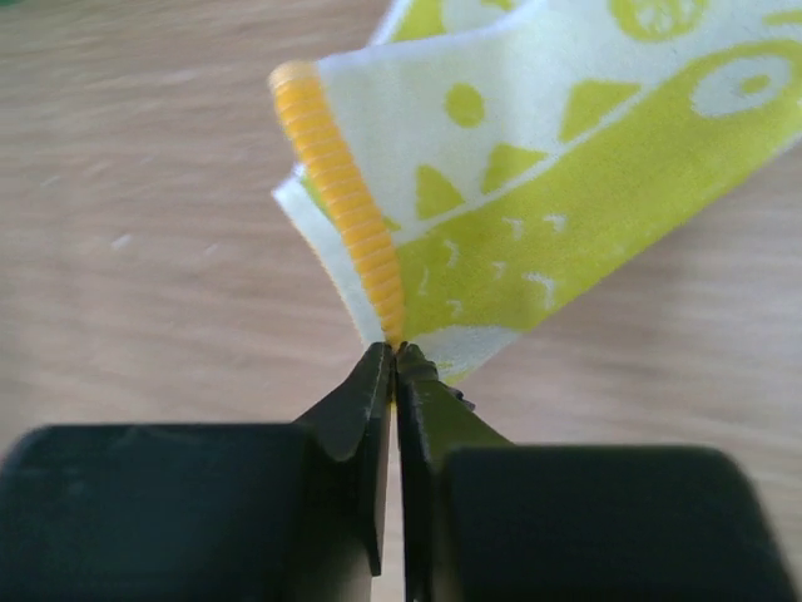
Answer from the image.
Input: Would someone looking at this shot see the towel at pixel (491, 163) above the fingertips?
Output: yes
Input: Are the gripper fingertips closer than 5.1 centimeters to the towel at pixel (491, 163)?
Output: no
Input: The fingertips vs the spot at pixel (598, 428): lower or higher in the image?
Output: higher
